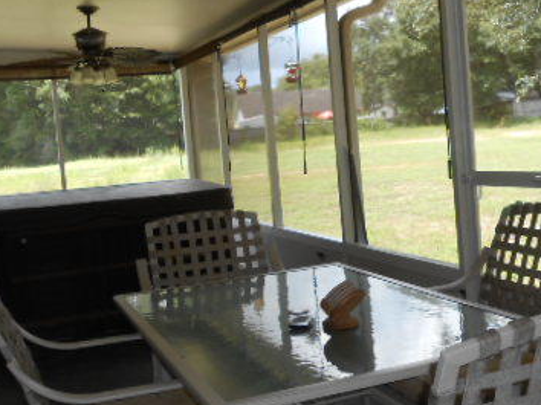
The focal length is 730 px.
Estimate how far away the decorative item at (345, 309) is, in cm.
219.9
